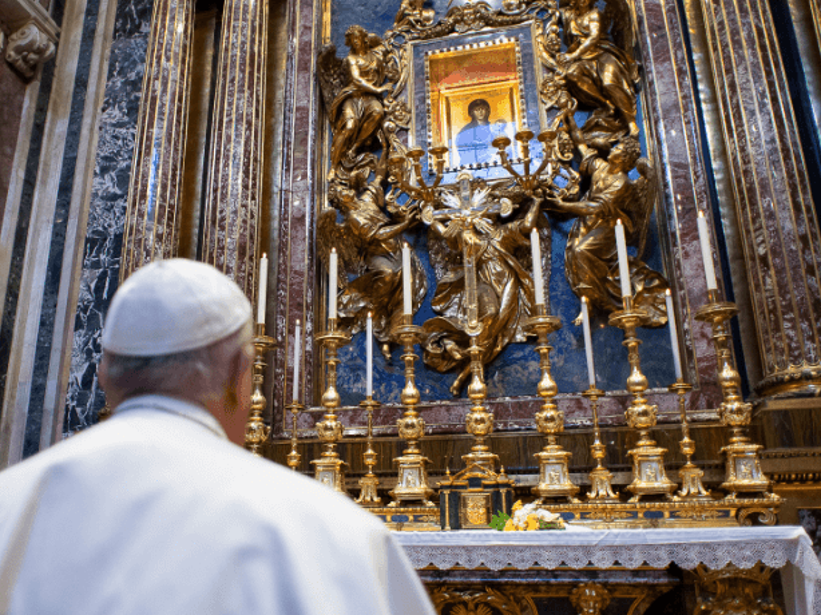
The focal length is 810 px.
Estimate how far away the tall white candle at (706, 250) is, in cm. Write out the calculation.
Endpoints: (700, 210), (712, 289)
Real size ≈ 37.4 cm
Apparent size = √((712 − 700)² + (289 − 210)²) = 80 px
Depth = focal length × real size ÷ apparent size = 810 × 37.4 ÷ 80 = 378.7 cm
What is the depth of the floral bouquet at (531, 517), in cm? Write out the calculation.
Endpoints: (490, 522), (565, 522)
Real size ≈ 32.5 cm
Apparent size = 565 − 490 = 75 px
Depth = focal length × real size ÷ apparent size = 810 × 32.5 ÷ 75 = 351.0 cm
